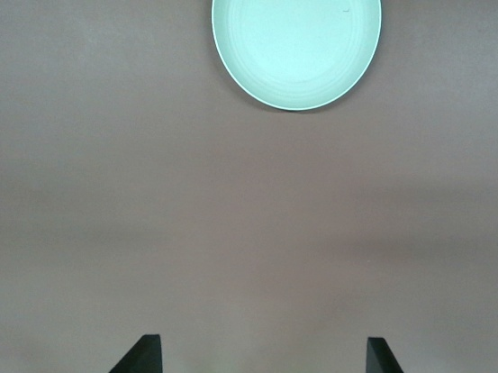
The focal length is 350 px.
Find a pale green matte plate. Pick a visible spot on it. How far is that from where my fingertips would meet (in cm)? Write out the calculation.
Where the fingertips would meet: at (267, 344), depth ≈ 16.4 cm
Pale green matte plate: at (297, 53), depth ≈ 49.2 cm
Ahead = object depth - fingertip depth = 49.2 - 16.4 = 32.8 cm
Right of the fingertips ≈ 2.1 cm
Down from the fingertips ≈ -29.2 cm
Distance = sqrt(ahead^2 + right^2 + down^2) = sqrt(32.8^2 + 2.1^2 + (-29.2)^2) = 44.0 cm
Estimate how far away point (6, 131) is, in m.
0.52
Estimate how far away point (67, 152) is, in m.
0.53
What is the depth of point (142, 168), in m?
0.54
